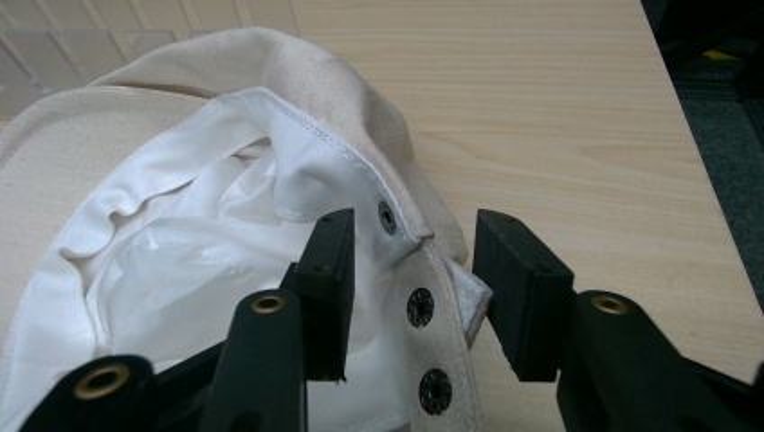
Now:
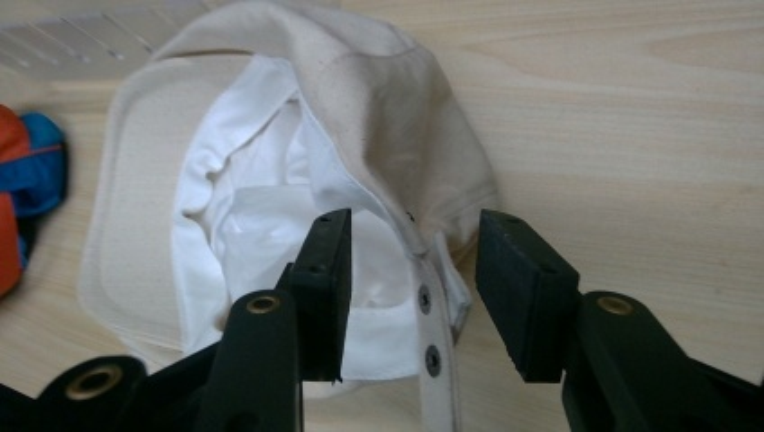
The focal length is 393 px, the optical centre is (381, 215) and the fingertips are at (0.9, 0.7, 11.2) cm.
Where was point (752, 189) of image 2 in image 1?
[696, 265]
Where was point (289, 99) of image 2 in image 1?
[235, 154]
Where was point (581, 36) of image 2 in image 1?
[524, 136]
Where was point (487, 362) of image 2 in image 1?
out of view
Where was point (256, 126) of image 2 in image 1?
[190, 175]
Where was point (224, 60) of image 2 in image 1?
[176, 97]
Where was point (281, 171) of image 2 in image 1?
[213, 211]
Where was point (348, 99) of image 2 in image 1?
[343, 85]
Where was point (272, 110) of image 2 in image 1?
[214, 161]
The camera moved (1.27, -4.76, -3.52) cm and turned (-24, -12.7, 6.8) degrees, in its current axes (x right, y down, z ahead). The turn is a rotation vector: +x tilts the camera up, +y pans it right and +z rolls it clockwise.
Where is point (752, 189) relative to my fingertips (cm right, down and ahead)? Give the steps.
Match in image 1: (696, 265)
Lens distortion: small
Corrected for the turn = (696, 265) rotated by (24, 12.7, -6.8) degrees = (898, 29)
Disparity in y = 29 - 189 = -160 px
Pixels from centre = 29 - 215 = -186 px
Depth = (focal length · move down - pixels from centre · move ahead) / disparity = (393 · (-4.76) - (-186) · (-3.52)) / (-160) = (-1870.68 - 654.72) / (-160) = -2525.4 / (-160) = 15.8 cm
Right of the camera ≈ 15.1 cm
Down from the camera ≈ -1.0 cm
From the fingertips = (right, down, depth) - fingertips = (15.1, -1.0, 15.8) - (0.9, 0.7, 11.2) = (14.2, -1.7, 4.6) cm
Is that point where the fingertips would close? no
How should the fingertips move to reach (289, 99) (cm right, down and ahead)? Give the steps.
Match in image 1: (235, 154)
Lens distortion: small
Corrected for the turn = (235, 154) rotated by (24, 12.7, -6.8) degrees = (297, -12)
Disparity in y = -12 - 99 = -111 px
Pixels from centre = -12 - 215 = -227 px
Depth = (focal length · move down - pixels from centre · move ahead) / disparity = (393 · (-4.76) - (-227) · (-3.52)) / (-111) = (-1870.68 - 799.04) / (-111) = -2669.72 / (-111) = 24.1 cm
Right of the camera = (x - centre x) · depth / focal length = (289 - 381) · 24.1 / 393 = -5.6 cm
Down from the camera = (y - centre y) · depth / focal length = (99 - 215) · 24.1 / 393 = -7.1 cm
From the fingertips = (right, down, depth) - fingertips = (-5.6, -7.1, 24.1) - (0.9, 0.7, 11.2) = (-6.5, -7.8, 12.9) cm
Is that point where the fingertips would close? no
